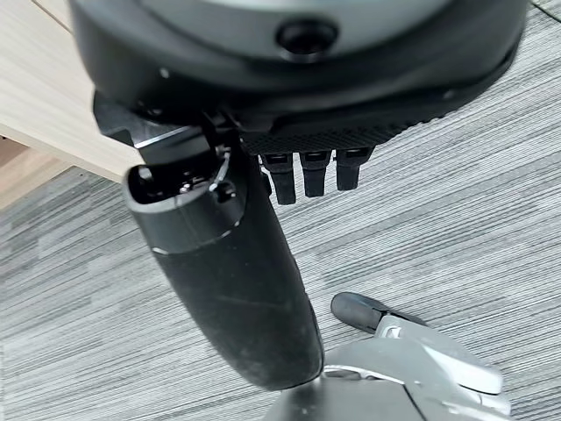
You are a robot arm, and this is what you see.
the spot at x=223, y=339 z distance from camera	10.1 cm
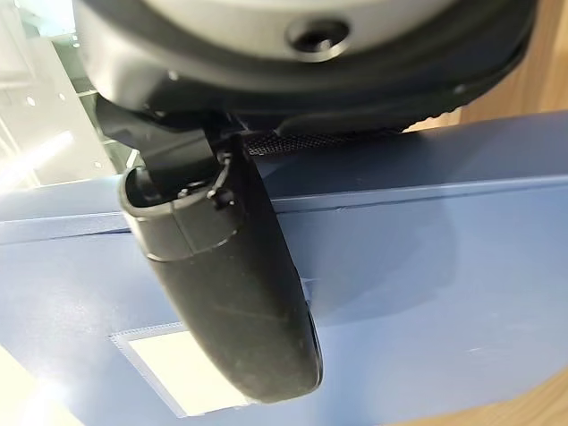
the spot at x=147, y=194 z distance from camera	6.7 cm
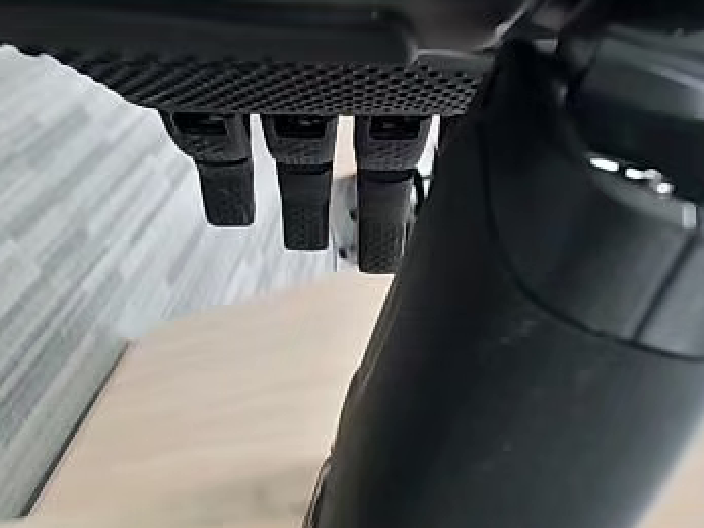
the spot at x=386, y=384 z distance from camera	6.4 cm
